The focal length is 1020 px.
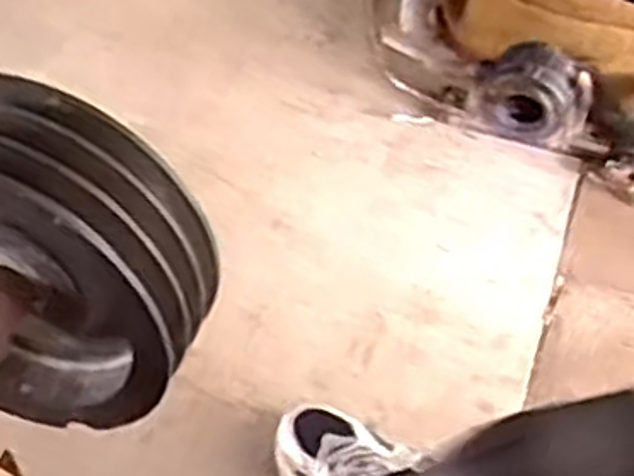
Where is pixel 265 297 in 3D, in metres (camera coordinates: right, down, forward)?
(-0.061, 0.070, 1.198)

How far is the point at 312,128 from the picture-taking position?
1.399 meters

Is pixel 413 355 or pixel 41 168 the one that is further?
pixel 413 355

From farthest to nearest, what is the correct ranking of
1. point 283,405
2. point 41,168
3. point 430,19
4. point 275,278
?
point 430,19
point 275,278
point 283,405
point 41,168

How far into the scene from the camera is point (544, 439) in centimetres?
21.4

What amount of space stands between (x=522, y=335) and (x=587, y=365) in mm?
81

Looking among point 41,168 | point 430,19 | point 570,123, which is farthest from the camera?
point 430,19

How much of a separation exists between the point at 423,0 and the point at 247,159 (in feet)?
1.471

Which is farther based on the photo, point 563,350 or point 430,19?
point 430,19

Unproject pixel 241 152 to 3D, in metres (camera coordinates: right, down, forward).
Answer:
(-0.100, -0.112, 1.347)

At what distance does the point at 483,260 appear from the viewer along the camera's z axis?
1245 mm

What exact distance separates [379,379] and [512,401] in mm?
148

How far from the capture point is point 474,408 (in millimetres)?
1077

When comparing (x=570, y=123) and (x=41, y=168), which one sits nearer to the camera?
(x=41, y=168)

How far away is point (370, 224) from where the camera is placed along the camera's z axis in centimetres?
129.1

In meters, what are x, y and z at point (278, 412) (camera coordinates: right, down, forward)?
(-0.041, 0.186, 1.093)

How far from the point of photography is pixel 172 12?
1611 millimetres

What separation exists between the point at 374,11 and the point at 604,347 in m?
0.729

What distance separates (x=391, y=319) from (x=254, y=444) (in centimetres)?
22.0

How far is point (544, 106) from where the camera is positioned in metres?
1.352

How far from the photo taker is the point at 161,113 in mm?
1368

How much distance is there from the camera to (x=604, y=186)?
4.351 feet

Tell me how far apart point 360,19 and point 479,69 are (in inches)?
12.75
